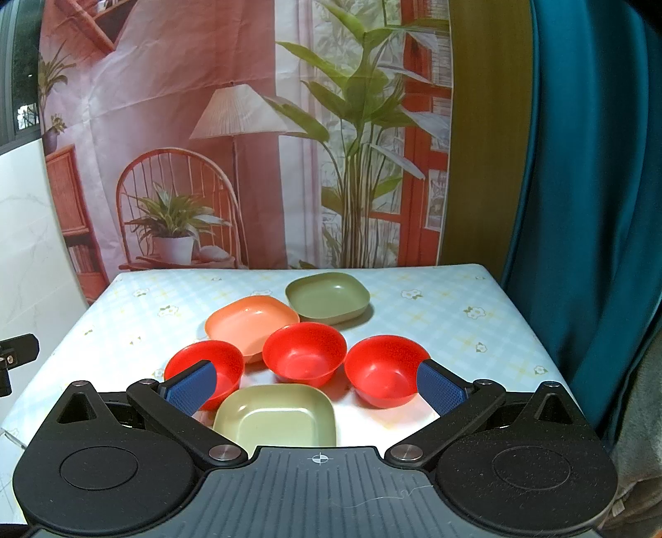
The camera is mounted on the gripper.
Is the point at x=492, y=94 or is the point at x=86, y=236 the farther one from the camera?
Options: the point at x=86, y=236 | the point at x=492, y=94
the point at x=86, y=236
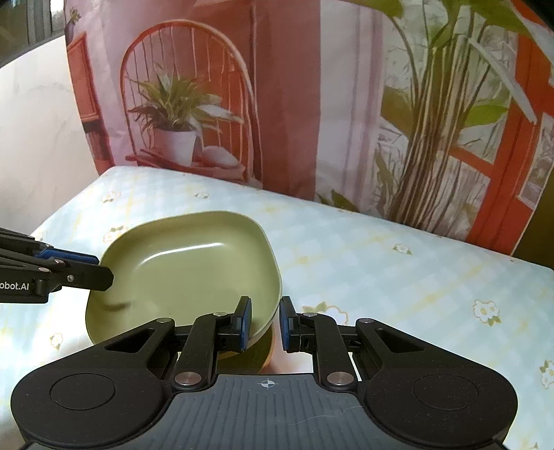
Is the point at x=117, y=97 or is the point at x=127, y=55 the farther one from the camera?
Options: the point at x=127, y=55 | the point at x=117, y=97
the point at x=117, y=97
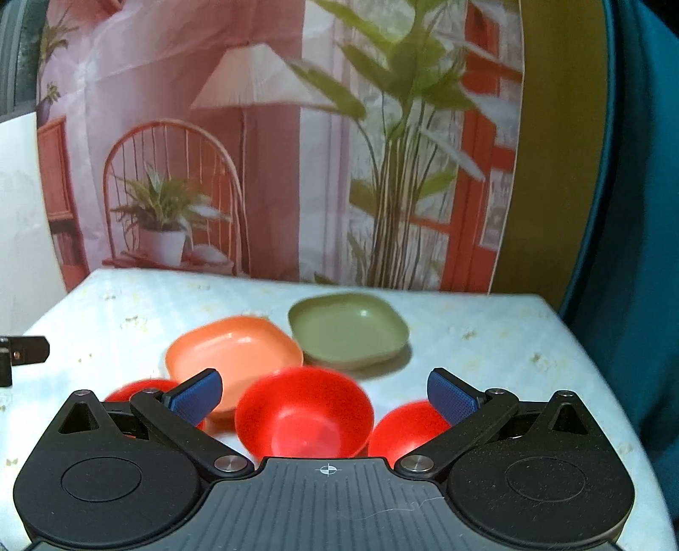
Is the point at x=352, y=243 or is the point at x=171, y=357 the farther one from the camera?
Options: the point at x=352, y=243 | the point at x=171, y=357
the point at x=352, y=243
